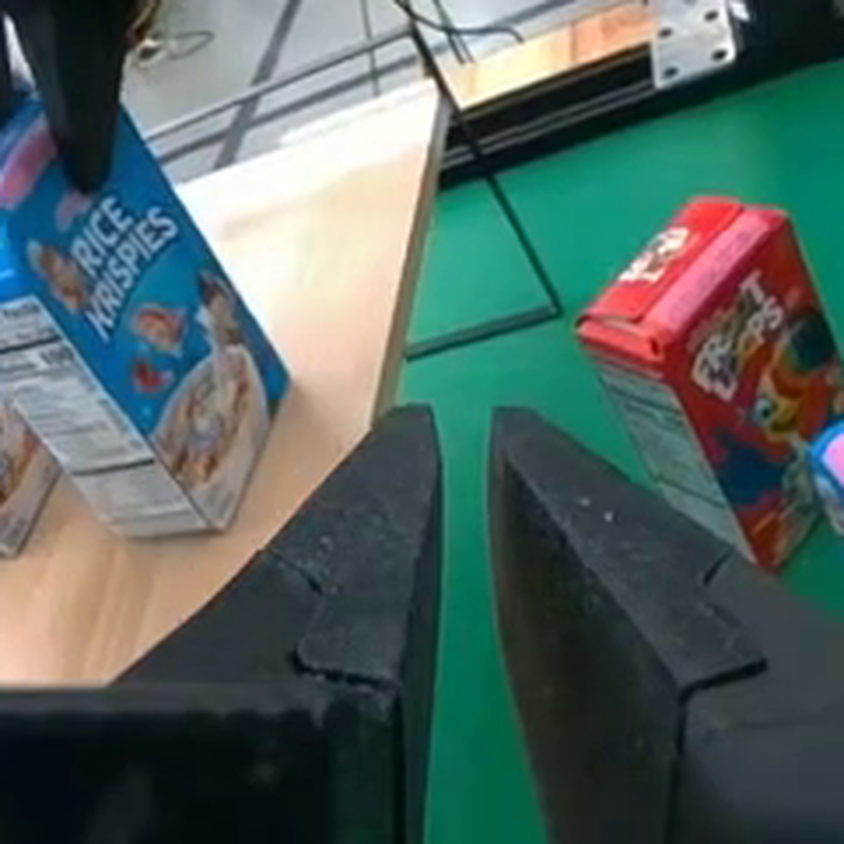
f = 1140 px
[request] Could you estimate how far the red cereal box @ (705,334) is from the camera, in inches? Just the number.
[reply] 14.7
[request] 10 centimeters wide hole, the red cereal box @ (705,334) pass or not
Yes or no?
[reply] yes
